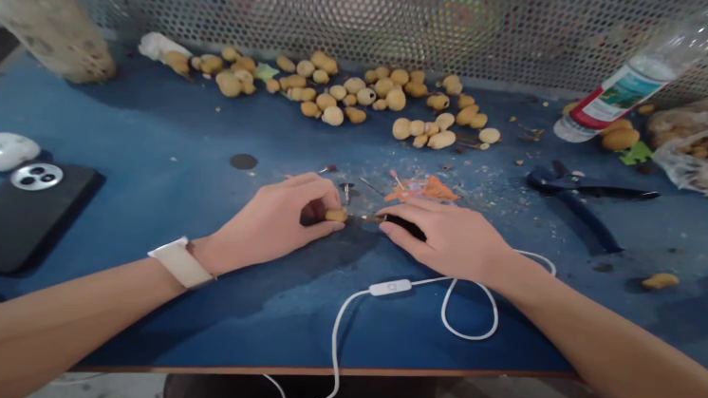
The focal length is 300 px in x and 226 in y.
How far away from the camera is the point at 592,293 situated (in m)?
0.33

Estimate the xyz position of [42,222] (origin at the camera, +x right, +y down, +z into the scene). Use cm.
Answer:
(-30.9, 3.2, 28.5)

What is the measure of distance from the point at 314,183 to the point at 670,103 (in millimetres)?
679

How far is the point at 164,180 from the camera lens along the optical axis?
1.166 feet

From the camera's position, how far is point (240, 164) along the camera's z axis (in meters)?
0.39

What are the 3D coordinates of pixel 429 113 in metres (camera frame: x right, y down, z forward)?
(0.117, -0.166, 0.522)

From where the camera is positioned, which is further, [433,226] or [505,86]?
[505,86]

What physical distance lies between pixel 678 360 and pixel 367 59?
24.29 inches

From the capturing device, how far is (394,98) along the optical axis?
494 millimetres

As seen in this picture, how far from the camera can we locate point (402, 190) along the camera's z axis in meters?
0.39

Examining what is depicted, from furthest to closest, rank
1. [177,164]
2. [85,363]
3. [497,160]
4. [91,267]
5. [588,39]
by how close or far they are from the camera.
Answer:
1. [588,39]
2. [497,160]
3. [177,164]
4. [91,267]
5. [85,363]

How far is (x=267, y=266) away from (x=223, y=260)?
0.06 meters

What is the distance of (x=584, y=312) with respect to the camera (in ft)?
0.81

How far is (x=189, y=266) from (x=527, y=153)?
0.50 m

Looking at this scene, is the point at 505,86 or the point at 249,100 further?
the point at 505,86

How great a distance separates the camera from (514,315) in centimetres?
28.7

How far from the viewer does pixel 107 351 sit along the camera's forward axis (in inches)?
8.60

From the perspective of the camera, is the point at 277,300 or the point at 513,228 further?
the point at 513,228

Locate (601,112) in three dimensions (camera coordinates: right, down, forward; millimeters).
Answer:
(344, -149, 475)

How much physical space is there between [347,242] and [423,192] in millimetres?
137

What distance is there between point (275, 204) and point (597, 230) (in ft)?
1.37

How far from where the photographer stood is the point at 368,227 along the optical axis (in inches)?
13.60

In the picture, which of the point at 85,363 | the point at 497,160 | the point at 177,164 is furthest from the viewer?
the point at 497,160
